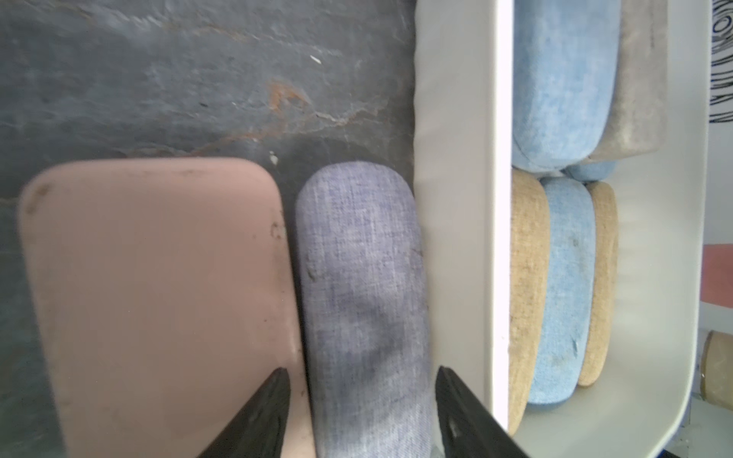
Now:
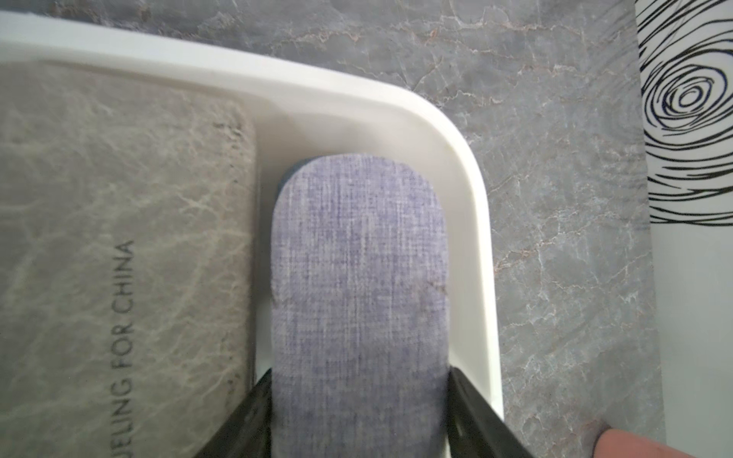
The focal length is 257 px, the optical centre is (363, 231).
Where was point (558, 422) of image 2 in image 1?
hidden
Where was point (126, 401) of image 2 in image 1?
out of view
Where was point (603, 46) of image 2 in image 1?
out of view
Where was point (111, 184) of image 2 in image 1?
out of view
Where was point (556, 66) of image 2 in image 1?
out of view
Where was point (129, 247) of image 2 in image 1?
out of view
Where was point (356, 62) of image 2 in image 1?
out of view
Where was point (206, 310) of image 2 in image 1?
out of view
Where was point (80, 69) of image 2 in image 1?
out of view
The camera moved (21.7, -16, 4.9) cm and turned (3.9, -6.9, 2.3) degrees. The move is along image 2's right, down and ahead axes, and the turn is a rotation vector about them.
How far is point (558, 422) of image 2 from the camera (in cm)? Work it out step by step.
Same point in image 1: hidden, so can't triangulate
Depth by eye ≈ 23.7 cm
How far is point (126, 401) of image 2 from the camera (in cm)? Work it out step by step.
Same point in image 1: out of view, so can't triangulate
Depth by eye ≈ 7.0 cm
